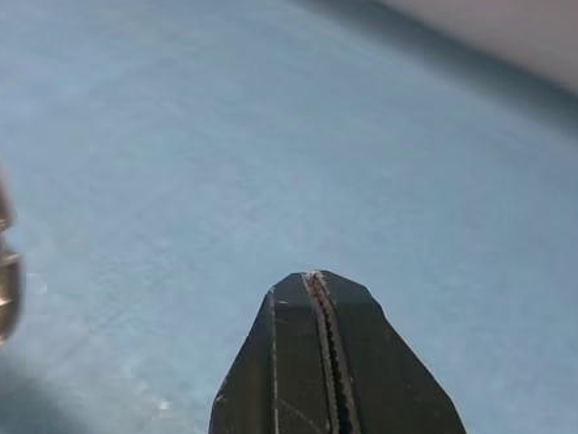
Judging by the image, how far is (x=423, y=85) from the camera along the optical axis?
414 mm

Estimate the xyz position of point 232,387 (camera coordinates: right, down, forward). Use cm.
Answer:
(-0.8, 2.4, 7.1)

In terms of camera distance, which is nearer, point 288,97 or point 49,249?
point 49,249

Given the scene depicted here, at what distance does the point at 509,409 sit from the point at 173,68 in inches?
10.73

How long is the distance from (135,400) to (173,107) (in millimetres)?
189

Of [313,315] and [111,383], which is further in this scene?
[111,383]

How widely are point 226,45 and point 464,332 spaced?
261 millimetres

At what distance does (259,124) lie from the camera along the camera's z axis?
32.0cm

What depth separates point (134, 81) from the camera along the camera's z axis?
0.32 meters

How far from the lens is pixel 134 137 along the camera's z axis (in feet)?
0.91

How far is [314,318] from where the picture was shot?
80 mm

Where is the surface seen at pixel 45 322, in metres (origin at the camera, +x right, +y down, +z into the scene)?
(-0.089, 0.039, 0.183)

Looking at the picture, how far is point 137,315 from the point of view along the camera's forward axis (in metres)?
0.20

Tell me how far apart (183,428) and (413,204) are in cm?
18.9

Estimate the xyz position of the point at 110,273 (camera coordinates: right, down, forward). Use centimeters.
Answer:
(-7.3, 2.3, 20.8)

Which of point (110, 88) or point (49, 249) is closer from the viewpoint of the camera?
point (49, 249)

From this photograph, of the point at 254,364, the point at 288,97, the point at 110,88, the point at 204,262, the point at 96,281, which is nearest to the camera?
the point at 254,364

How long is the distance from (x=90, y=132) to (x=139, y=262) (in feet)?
0.31

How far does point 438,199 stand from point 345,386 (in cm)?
26.2

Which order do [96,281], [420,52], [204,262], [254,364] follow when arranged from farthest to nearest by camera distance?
[420,52] > [204,262] > [96,281] > [254,364]

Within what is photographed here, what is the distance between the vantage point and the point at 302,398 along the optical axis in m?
0.07

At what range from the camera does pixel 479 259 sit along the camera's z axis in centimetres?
28.3

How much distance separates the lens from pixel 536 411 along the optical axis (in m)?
0.22
